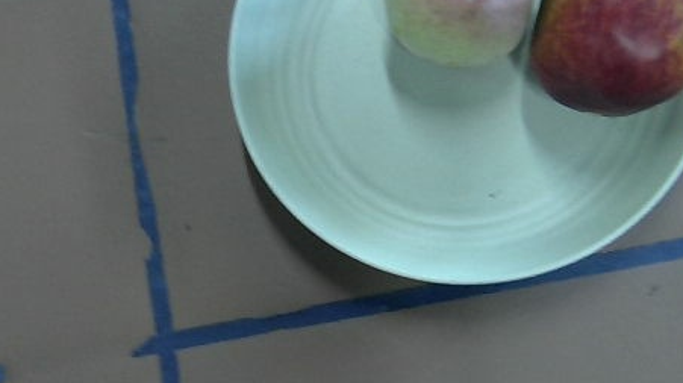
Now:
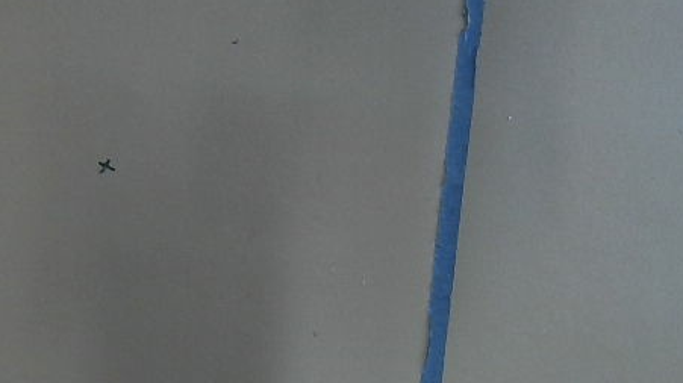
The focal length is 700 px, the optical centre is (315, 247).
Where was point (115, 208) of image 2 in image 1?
out of view
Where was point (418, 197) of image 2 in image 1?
out of view
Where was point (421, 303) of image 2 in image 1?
out of view
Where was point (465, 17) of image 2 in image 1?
out of view
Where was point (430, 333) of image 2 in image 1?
out of view
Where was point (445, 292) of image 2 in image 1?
out of view
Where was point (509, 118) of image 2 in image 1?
out of view
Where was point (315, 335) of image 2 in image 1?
out of view
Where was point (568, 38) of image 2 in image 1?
out of view
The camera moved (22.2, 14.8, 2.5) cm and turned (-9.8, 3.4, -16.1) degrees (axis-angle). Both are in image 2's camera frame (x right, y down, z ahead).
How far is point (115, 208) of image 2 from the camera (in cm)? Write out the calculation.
Match in image 1: out of view, so can't triangulate
Depth ≈ 33.7 cm
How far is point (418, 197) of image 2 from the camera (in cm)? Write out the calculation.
Match in image 1: out of view, so can't triangulate
Depth ≈ 33.1 cm
